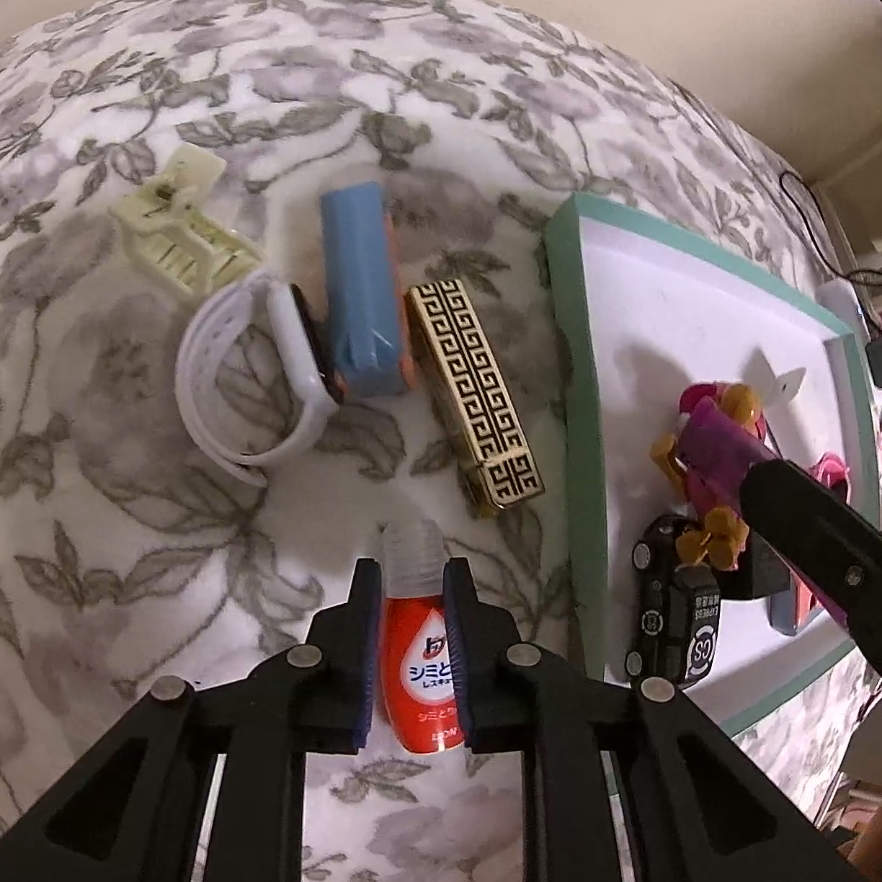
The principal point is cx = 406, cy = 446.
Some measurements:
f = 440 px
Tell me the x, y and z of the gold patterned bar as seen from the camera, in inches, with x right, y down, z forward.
[0.7, -1.0, 5.4]

